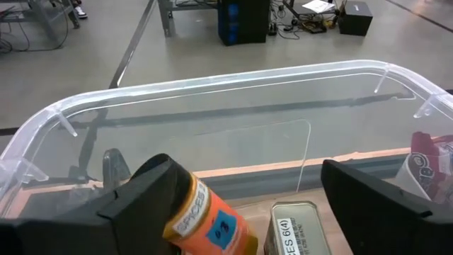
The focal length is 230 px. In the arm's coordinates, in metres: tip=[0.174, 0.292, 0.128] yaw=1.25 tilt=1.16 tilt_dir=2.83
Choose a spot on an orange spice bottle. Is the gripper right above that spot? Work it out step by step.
Orange spice bottle: pixel (206, 215)
Spot straight below the gripper: (243, 242)
Gap right in the picture ≈ -0.025 m
Gap up in the picture ≈ 0.006 m
Picture right, in the arm's axes = (cos(yaw), sin(yaw)) = (cos(1.25), sin(1.25)) = (0.315, 0.949)
Picture up, in the arm's axes = (-sin(yaw), cos(yaw)) = (-0.949, 0.315)
Move = gap right × picture right + gap up × picture up = -0.025 × (0.315, 0.949) + 0.006 × (-0.949, 0.315) = (-0.014, -0.022) m
New position = tip + move = (0.174, 0.292) + (-0.014, -0.022) = (0.160, 0.270) m
Length of the move = √((-0.014)² + (-0.022)²) = 0.026 m
Lined up (within 0.02 m)? 0.026 ≥ 0.02, so no
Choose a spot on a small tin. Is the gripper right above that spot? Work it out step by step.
Small tin: pixel (294, 227)
Spot straight below the gripper: (243, 242)
Gap right in the picture ≈ 0.031 m
Gap up in the picture ≈ -0.002 m
Picture right, in the arm's axes = (cos(yaw), sin(yaw)) = (cos(1.25), sin(1.25)) = (0.315, 0.949)
Picture up, in the arm's axes = (-sin(yaw), cos(yaw)) = (-0.949, 0.315)
Move = gap right × picture right + gap up × picture up = 0.031 × (0.315, 0.949) + (-0.002) × (-0.949, 0.315) = (0.012, 0.029) m
New position = tip + move = (0.174, 0.292) + (0.012, 0.029) = (0.186, 0.321) m
Length of the move = √(0.012² + 0.029²) = 0.031 m
Lined up (within 0.02 m)? 0.031 ≥ 0.02, so no
